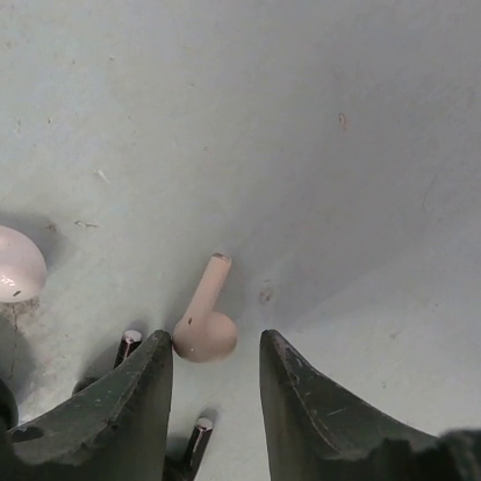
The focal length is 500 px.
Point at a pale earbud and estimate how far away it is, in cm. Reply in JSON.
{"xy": [202, 311], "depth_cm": 14.6}
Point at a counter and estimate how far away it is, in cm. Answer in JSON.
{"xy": [474, 174], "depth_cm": 14.5}
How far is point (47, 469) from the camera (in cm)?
5.3
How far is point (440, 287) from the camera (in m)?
0.159
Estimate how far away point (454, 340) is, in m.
0.168
